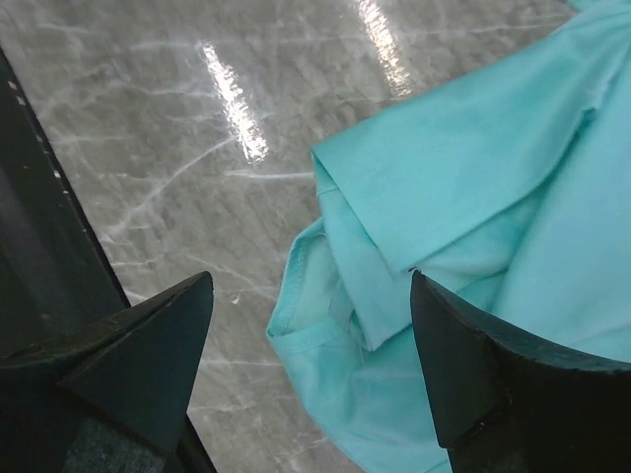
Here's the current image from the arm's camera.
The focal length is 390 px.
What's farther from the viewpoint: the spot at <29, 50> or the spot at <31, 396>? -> the spot at <29, 50>
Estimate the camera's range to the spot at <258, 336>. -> approximately 0.260 m
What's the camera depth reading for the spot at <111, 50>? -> approximately 0.242 m
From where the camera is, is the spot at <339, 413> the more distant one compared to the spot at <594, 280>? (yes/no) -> yes
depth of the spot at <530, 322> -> approximately 0.192 m
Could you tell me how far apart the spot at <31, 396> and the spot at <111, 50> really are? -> approximately 0.248 m
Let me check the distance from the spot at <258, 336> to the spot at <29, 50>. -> approximately 0.240 m
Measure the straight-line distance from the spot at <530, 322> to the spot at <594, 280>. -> approximately 0.036 m
